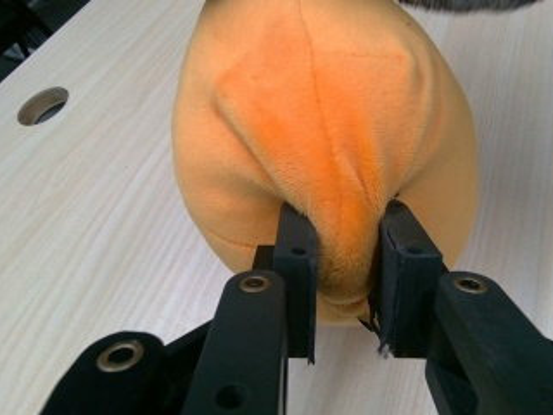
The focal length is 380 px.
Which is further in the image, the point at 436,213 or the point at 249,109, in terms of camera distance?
the point at 436,213

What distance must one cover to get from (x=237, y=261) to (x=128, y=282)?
0.451 feet

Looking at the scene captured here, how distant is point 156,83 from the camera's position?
0.34 metres

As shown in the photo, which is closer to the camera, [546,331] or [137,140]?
[546,331]

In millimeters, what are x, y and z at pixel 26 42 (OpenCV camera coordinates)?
(-770, -512, 1228)

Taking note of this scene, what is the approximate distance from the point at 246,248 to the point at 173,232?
143 mm

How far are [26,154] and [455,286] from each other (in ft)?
1.18

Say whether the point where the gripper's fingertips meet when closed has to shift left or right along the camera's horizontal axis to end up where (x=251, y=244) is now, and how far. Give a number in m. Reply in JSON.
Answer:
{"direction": "left", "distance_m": 0.027}

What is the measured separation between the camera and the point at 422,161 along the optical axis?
91 mm

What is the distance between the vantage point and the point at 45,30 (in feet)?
3.84

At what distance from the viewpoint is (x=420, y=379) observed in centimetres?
16.4

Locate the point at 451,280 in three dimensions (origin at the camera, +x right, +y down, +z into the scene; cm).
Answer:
(3.4, 1.4, 6.9)

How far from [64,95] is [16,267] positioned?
17.8cm

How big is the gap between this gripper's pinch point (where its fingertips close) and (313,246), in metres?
0.03

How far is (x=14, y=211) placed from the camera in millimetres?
293

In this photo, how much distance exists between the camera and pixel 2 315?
245mm

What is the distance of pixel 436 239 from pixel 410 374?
0.266 ft

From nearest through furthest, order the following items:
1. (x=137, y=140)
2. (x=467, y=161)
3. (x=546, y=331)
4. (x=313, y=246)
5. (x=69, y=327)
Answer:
1. (x=313, y=246)
2. (x=467, y=161)
3. (x=546, y=331)
4. (x=69, y=327)
5. (x=137, y=140)

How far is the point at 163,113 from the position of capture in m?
0.31

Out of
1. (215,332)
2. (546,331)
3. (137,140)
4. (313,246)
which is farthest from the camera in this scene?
(137,140)

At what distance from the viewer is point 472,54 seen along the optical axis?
0.26 m

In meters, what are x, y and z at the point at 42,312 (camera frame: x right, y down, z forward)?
(-0.140, 0.063, 0.238)

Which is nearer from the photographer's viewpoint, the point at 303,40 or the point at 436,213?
the point at 303,40

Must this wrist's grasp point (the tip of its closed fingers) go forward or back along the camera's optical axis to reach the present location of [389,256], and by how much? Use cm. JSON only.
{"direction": "back", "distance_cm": 3.4}

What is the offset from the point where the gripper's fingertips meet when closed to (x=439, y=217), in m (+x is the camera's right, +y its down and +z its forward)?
(0.031, -0.005, 0.001)

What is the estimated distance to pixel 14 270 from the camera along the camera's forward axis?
262 mm

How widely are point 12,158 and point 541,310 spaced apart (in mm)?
390
